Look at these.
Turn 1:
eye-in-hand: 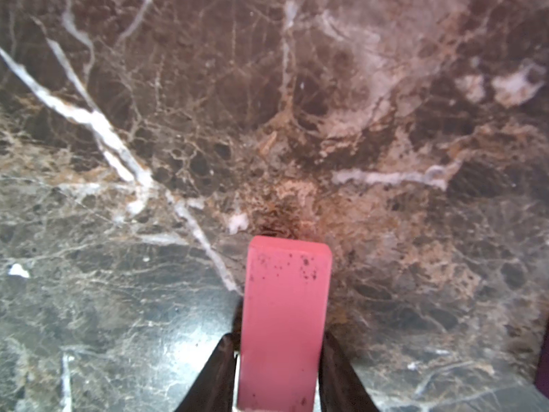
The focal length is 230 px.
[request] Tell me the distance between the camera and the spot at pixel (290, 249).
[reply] 78 mm
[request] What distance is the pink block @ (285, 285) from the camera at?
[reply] 79 mm
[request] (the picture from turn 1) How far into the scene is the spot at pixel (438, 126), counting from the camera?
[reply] 85 mm
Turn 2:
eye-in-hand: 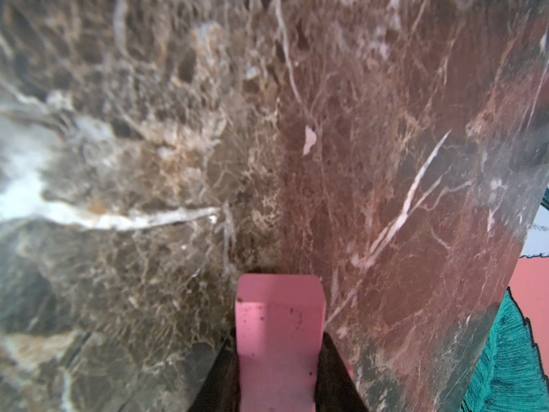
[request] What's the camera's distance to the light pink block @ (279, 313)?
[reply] 73 mm
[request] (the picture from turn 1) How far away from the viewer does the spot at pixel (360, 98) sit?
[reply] 86 mm
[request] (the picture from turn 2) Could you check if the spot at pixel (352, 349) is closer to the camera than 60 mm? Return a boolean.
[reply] false
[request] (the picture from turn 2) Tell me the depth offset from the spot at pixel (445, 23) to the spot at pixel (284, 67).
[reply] -25 mm
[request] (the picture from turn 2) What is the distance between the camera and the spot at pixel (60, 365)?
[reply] 69 mm
